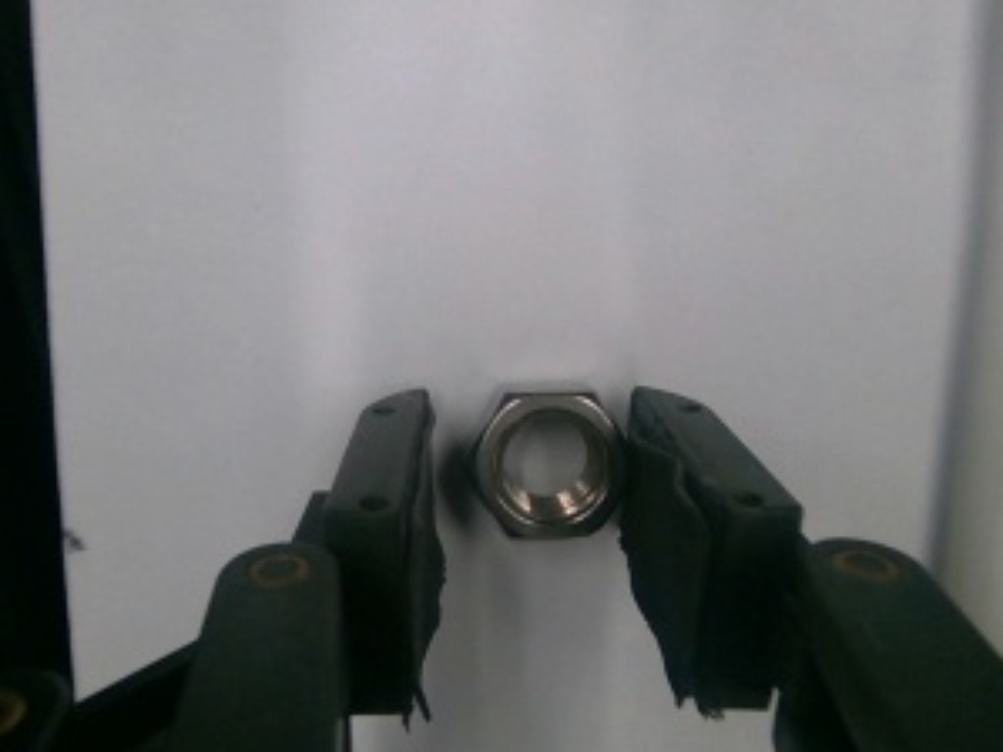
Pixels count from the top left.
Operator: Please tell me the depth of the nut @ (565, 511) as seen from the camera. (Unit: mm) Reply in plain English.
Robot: The nut @ (565, 511) lies at roughly 90 mm from the camera.
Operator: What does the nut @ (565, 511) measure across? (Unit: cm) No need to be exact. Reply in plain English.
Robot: Measured across, the nut @ (565, 511) comes to 2 cm.
